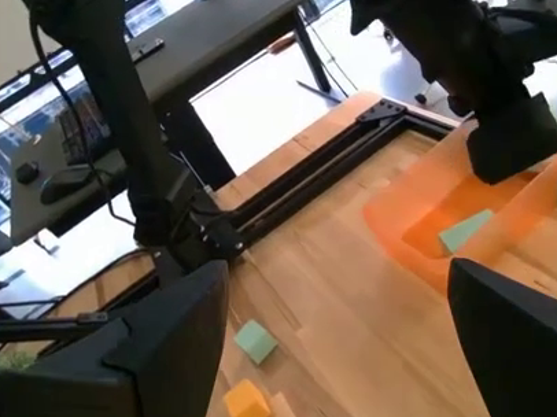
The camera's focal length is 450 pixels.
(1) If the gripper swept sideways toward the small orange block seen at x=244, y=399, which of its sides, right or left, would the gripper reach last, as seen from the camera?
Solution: left
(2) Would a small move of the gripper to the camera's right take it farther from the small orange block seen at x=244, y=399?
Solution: yes
